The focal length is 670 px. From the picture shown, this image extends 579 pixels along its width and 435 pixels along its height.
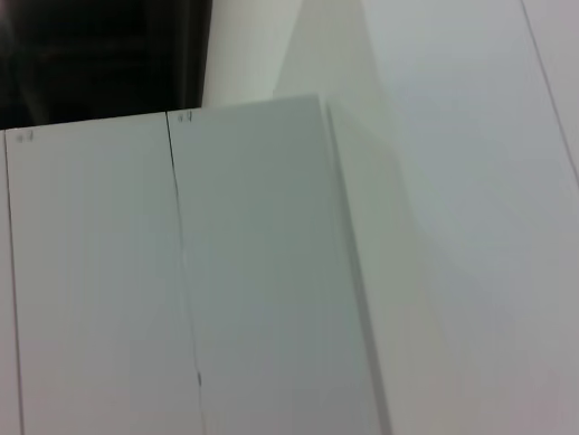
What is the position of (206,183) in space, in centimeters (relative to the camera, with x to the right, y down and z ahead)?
(-17.2, -6.9, 139.4)

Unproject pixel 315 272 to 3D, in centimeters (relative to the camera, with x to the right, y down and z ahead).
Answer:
(5.3, 11.1, 136.5)

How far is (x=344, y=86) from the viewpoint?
1323mm

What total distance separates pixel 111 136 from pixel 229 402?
1.928ft

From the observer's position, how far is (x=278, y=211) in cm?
139.4

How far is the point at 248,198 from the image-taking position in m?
1.396

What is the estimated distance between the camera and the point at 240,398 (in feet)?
4.201

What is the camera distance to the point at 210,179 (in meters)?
1.398

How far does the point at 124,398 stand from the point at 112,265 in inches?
10.00

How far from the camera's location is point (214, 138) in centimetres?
142.6

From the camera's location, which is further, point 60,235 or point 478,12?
point 60,235

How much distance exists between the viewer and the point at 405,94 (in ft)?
3.411

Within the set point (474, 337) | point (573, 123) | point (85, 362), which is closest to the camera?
point (573, 123)

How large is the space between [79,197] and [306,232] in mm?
462

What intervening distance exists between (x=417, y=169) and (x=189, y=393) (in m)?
0.608

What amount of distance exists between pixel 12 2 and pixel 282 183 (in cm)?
396.6

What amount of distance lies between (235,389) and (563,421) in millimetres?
694

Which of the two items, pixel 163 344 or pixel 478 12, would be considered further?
pixel 163 344

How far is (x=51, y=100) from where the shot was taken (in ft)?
18.314

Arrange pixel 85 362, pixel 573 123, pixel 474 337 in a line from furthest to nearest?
pixel 85 362, pixel 474 337, pixel 573 123

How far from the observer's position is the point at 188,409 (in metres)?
1.264

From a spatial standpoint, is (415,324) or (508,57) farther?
(415,324)

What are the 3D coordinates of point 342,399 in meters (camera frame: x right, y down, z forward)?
(0.101, 0.349, 1.300)
